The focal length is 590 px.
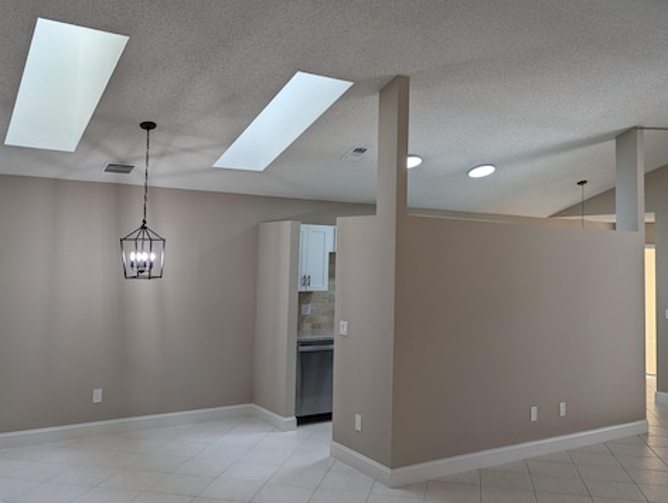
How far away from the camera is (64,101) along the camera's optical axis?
4.57m

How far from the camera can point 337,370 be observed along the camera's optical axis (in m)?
5.11

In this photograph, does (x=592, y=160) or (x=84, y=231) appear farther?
(x=592, y=160)

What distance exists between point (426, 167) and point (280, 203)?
170cm

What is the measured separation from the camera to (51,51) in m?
4.08

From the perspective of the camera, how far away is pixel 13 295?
530cm

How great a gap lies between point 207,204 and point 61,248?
1464 millimetres

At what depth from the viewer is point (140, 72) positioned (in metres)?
3.90

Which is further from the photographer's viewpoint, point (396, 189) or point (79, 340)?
point (79, 340)

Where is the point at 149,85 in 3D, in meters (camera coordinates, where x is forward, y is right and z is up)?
(4.09, -1.29, 1.16)

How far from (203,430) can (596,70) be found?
4.83m

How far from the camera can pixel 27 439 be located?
17.5 ft

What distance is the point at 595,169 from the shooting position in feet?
23.6

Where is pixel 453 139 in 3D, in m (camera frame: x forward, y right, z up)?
(5.65, 1.16, 1.09)

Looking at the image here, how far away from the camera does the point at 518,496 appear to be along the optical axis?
4314 mm

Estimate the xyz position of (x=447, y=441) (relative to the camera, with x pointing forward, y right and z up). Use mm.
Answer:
(4749, 904, -1494)

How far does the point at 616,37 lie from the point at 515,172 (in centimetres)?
283

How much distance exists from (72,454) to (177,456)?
0.89m

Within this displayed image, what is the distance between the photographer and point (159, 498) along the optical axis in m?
4.22

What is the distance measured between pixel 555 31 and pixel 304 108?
2.11 m

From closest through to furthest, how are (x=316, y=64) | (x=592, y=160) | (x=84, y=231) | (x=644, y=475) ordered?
(x=316, y=64) → (x=644, y=475) → (x=84, y=231) → (x=592, y=160)

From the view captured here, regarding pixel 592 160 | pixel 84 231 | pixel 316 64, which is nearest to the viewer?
pixel 316 64

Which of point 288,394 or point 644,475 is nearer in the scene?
point 644,475
